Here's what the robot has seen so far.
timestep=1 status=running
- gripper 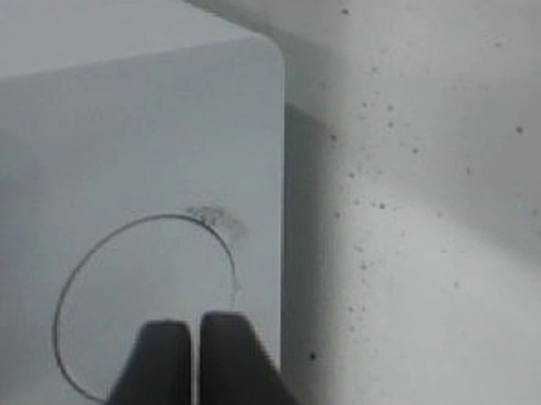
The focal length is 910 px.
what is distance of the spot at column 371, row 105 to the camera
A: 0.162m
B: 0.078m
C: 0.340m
A
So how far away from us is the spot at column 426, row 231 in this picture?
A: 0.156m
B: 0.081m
A
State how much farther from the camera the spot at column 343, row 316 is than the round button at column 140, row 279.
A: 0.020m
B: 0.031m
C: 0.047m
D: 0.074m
B
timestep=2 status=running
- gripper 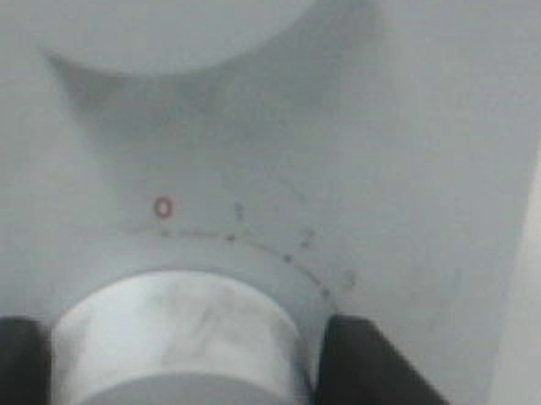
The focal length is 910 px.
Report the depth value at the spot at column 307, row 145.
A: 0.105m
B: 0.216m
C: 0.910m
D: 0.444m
A
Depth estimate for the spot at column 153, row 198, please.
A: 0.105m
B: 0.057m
A
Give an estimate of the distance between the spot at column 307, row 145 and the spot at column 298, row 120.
0.004m
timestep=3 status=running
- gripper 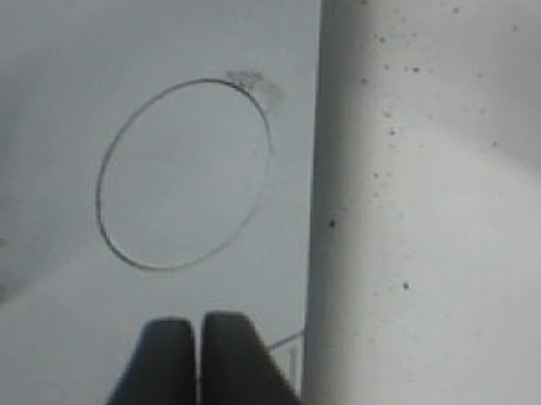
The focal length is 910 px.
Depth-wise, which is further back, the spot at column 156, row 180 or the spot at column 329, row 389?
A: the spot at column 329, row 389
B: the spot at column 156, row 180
A
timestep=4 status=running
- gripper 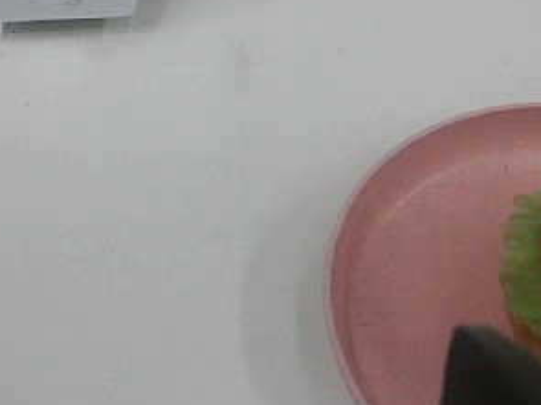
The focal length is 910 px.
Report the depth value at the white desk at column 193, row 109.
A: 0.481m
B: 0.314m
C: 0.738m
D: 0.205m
A
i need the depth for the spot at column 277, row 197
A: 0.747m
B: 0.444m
B
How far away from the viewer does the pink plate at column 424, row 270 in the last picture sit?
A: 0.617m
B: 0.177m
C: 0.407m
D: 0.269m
C
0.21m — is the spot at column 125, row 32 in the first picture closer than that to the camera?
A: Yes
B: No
A
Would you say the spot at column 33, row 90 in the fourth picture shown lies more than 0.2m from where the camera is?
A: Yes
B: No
A
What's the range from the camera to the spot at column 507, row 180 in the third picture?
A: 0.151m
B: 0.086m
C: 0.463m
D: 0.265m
A
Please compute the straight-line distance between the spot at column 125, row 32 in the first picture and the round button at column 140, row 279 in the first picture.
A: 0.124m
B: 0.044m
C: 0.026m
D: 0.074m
B
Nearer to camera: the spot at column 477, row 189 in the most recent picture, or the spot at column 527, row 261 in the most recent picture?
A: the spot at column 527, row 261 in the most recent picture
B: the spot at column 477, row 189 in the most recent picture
A
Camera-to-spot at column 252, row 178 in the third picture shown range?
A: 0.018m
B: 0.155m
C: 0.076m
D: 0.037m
B
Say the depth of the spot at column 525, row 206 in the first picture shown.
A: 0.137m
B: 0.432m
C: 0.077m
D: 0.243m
A
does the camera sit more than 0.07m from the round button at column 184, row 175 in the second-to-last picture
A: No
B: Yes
B
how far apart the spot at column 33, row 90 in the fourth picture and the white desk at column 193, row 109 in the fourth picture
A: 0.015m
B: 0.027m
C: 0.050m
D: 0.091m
D
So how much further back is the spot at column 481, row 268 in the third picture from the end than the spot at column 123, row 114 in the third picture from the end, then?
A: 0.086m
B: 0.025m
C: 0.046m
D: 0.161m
B
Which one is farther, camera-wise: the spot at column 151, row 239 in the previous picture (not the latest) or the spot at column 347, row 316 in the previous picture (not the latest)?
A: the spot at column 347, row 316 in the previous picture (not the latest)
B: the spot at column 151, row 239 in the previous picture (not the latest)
A
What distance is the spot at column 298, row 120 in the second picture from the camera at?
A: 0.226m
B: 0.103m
B
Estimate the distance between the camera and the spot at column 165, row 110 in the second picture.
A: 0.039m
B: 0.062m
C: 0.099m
C
